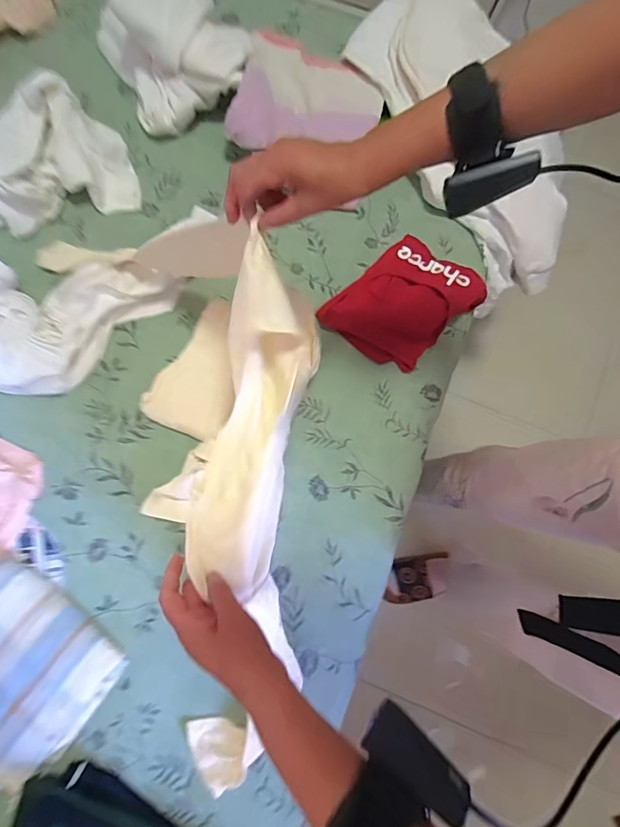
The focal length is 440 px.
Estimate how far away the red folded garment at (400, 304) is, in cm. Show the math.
Opposite edges: (367, 358), (462, 265)
Physical size ≈ 23.3 cm
Size in pixels = sqrt((462 - 367)^2 + (358 - 265)^2) = 133 px
Distance = focal length * physical size / size in pixels = 440 * 23.3 / 133 = 77.1 cm
